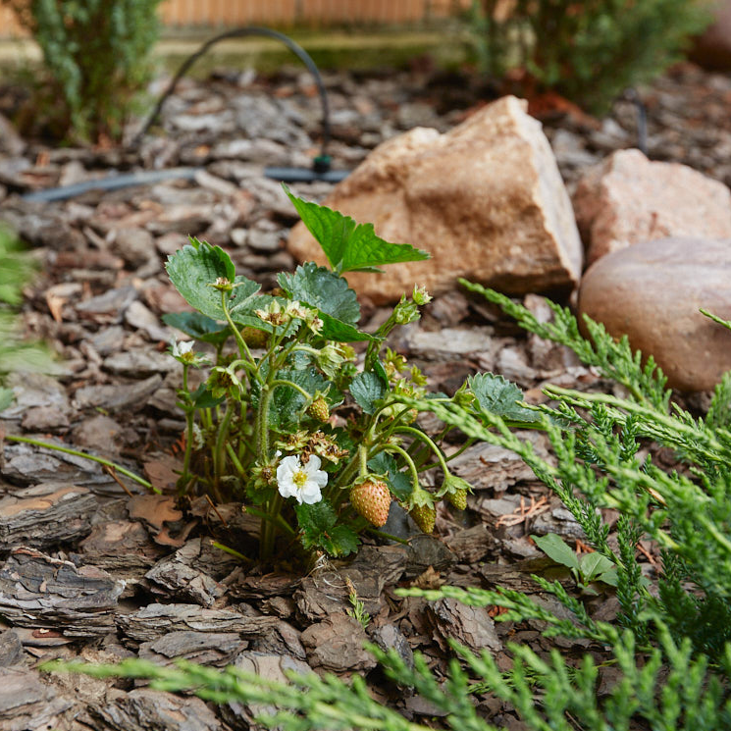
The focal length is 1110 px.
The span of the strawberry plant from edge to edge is 4.9 inches.
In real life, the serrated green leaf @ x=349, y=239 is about 2.5 inches long.
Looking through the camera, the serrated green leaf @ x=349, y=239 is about 17.5 inches away.
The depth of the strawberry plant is 16.4 inches.
